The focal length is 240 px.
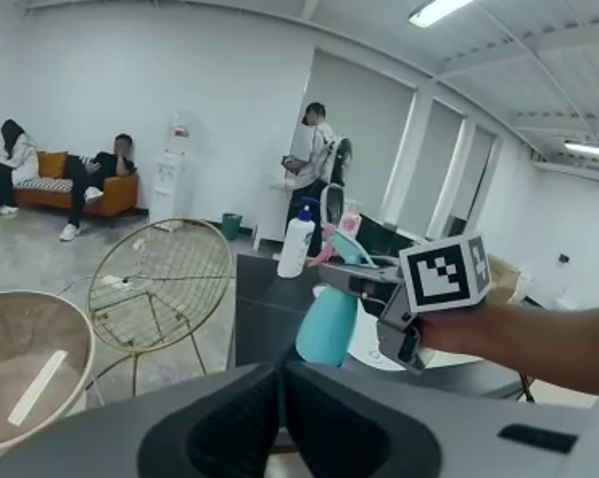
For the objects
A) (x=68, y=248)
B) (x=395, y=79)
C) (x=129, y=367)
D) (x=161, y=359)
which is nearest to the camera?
(x=129, y=367)

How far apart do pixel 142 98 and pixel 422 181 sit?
3824mm

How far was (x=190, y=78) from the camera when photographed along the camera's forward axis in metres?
2.270

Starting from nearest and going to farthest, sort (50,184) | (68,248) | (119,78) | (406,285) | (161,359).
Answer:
(406,285), (161,359), (68,248), (50,184), (119,78)

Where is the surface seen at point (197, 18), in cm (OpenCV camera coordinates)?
(-108.8, -250.8, 202.0)

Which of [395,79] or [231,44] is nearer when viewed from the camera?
[231,44]

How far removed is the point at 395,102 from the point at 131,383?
12.418ft

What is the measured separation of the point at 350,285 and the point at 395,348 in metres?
0.094

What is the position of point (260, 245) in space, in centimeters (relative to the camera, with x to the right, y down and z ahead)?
(-45.0, 7.5, 275.4)

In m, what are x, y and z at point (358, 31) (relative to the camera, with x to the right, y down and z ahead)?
(0.716, -2.332, 2.237)

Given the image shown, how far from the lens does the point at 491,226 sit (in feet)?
12.584

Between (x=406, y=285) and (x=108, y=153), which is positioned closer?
(x=406, y=285)

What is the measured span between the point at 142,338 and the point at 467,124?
4.497 m

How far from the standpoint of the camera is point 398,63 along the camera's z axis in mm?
2653

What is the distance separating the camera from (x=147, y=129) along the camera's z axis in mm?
2360

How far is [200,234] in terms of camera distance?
257.6cm

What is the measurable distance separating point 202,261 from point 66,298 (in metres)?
1.129

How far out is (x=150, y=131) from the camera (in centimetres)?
237.6

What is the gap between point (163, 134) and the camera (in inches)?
95.60

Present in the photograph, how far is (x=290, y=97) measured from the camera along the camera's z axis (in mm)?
2585

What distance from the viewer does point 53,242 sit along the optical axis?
1537 millimetres

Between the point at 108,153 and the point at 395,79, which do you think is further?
the point at 395,79

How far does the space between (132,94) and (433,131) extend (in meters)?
3.911
